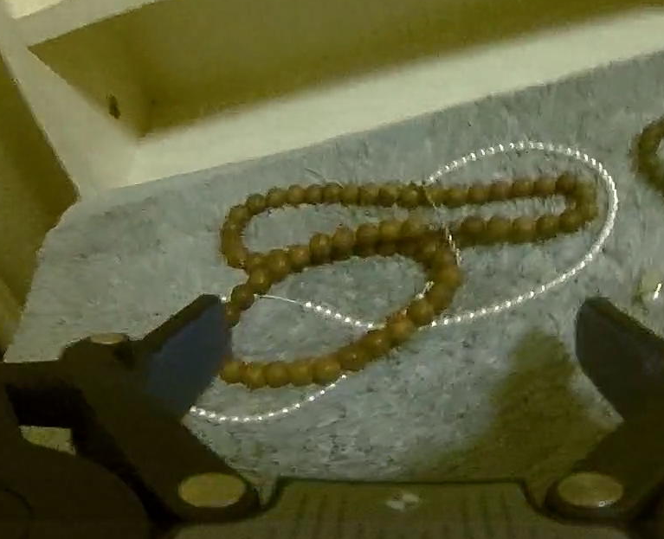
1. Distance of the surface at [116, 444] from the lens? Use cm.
approx. 7.5 cm
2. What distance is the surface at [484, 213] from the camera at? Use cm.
approx. 21.5 cm
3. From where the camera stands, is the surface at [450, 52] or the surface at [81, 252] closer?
the surface at [81, 252]
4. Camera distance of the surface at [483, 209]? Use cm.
approx. 21.6 cm
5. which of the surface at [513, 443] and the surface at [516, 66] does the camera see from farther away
the surface at [516, 66]
